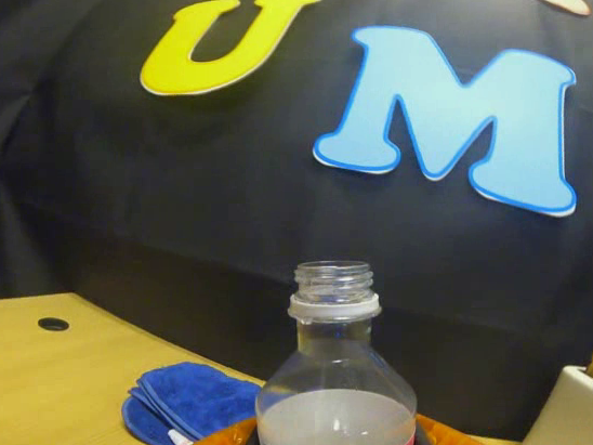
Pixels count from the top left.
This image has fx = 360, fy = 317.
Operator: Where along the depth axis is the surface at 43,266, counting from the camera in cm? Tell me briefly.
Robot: Depth: 65.0 cm.
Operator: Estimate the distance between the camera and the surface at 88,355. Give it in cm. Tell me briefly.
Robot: Its depth is about 42.4 cm.
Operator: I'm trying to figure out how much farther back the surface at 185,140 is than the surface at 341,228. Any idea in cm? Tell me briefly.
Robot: The surface at 185,140 is farther by 9.6 cm.
